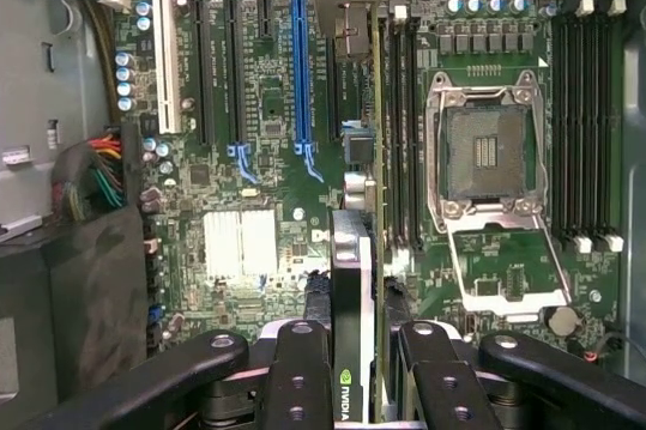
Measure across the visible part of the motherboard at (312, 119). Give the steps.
True size: about 31.2 cm
Opposite edges: (130, 119), (619, 119)
Size in the image = 619 - 130 = 489 px
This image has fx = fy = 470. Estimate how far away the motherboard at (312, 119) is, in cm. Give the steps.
Depth = focal length * true size / size in the image = 470 * 31.2 / 489 = 30.0 cm
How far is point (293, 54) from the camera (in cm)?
29.4
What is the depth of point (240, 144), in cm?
28.7
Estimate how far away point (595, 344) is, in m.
0.313
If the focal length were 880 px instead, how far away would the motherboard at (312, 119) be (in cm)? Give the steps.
Depth = focal length * true size / size in the image = 880 * 31.2 / 489 = 56.1 cm
